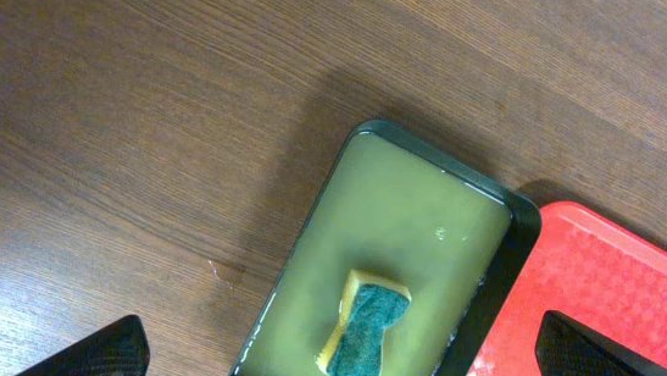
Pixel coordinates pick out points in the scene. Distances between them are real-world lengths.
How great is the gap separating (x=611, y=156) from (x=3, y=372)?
1.884ft

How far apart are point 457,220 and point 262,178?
7.03 inches

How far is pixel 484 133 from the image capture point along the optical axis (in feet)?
1.179

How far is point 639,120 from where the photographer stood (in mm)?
379

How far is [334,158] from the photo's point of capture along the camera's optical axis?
0.344 meters

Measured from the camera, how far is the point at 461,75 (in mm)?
352

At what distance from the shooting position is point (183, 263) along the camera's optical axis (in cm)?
33.5

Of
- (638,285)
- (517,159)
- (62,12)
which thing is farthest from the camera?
(638,285)

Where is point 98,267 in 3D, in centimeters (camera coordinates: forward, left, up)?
(32.7, 19.3, -6.6)

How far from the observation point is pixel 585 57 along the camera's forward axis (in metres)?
0.366

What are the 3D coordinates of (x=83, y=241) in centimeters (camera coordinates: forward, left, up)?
(32.4, 20.2, -4.3)

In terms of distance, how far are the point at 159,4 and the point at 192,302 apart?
0.798ft

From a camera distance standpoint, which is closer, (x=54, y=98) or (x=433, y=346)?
(x=54, y=98)

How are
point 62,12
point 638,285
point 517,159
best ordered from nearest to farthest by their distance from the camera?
1. point 62,12
2. point 517,159
3. point 638,285

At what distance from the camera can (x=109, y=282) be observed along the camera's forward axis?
32.9 centimetres

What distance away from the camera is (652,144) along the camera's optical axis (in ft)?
1.257

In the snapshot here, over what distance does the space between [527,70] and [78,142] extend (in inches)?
15.33

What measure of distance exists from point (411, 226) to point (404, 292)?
0.058 m

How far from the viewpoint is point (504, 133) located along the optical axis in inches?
14.25

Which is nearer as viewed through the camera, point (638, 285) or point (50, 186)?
point (50, 186)

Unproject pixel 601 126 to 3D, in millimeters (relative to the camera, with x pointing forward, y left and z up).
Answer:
(374, -260, 60)

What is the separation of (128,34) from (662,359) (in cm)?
60.3

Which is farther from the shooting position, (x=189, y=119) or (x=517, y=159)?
(x=517, y=159)
